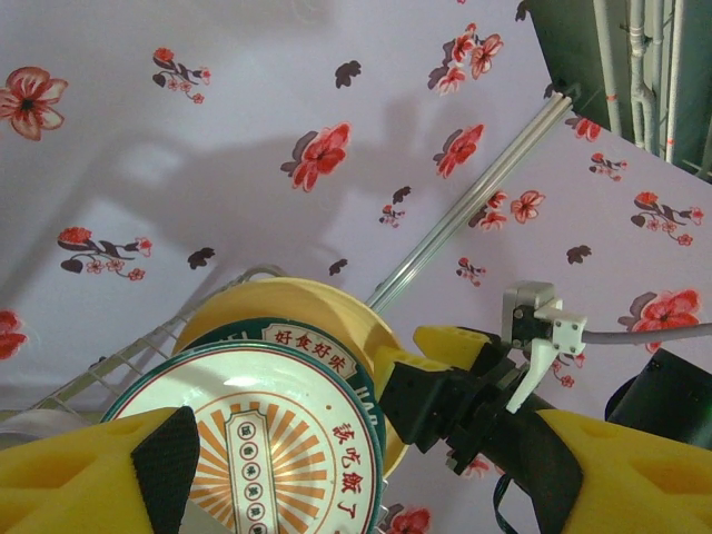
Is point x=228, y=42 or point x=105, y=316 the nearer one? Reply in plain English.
I'd say point x=228, y=42.
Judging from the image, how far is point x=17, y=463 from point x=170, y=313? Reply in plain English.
Close to 64.6cm.
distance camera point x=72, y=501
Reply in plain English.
That's 5.7cm.
